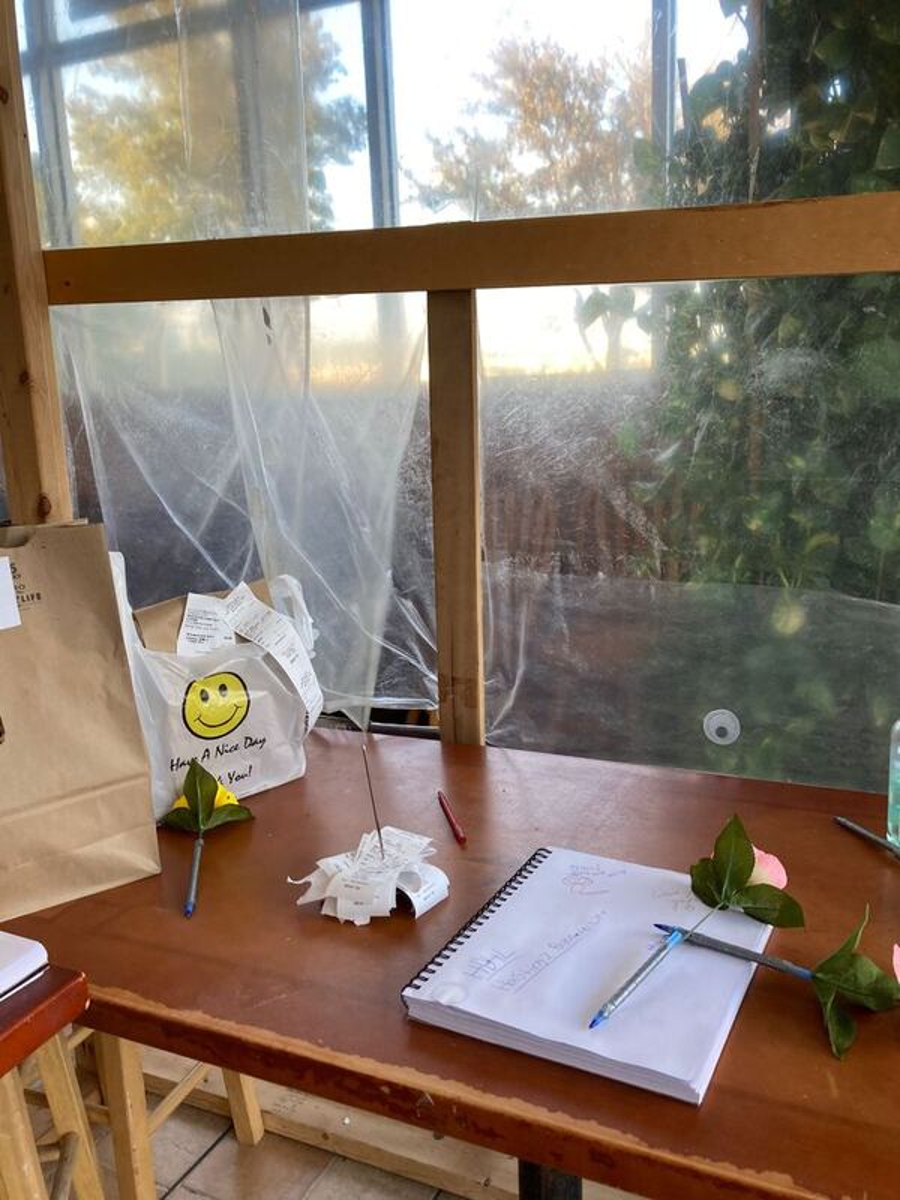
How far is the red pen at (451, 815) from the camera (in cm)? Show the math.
Edges: (439, 791), (464, 846)
True size across the view ≈ 7.2 cm
Size in pixels = √((464 − 439)² + (846 − 791)²) = 60 px
Focal length ≈ 990 px
Distance = focal length × true size ÷ size in pixels = 990 × 7.2 ÷ 60 = 118.8 cm
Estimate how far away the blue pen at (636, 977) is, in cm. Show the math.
Edges: (683, 930), (588, 1028)
True size across the view ≈ 10.9 cm
Size in pixels = √((683 − 588)² + (1028 − 930)²) = 136 px
Distance = focal length × true size ÷ size in pixels = 990 × 10.9 ÷ 136 = 79.3 cm
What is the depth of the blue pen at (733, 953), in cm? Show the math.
Edges: (655, 928), (812, 974)
True size across the view ≈ 13.8 cm
Size in pixels = √((812 − 655)² + (974 − 928)²) = 164 px
Distance = focal length × true size ÷ size in pixels = 990 × 13.8 ÷ 164 = 83.3 cm
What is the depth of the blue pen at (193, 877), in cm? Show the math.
Edges: (201, 837), (188, 918)
True size across the view ≈ 8.7 cm
Size in pixels = √((201 − 188)² + (918 − 837)²) = 82 px
Distance = focal length × true size ÷ size in pixels = 990 × 8.7 ÷ 82 = 105.0 cm
